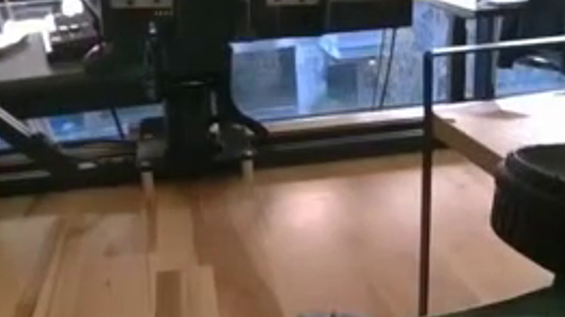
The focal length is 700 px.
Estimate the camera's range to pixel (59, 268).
Pixel (59, 268) has a depth from the camera of 55.1 centimetres.
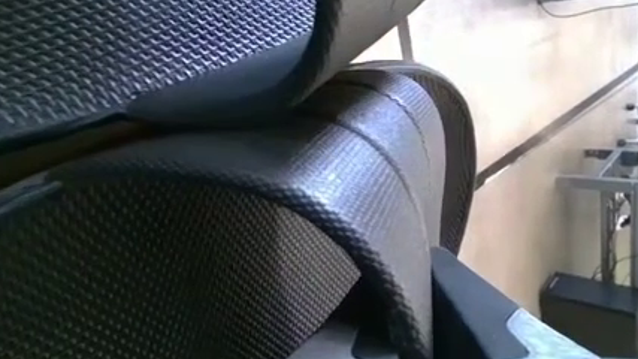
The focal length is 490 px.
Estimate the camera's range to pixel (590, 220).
Pixel (590, 220) has a depth from the camera of 330.8 centimetres.
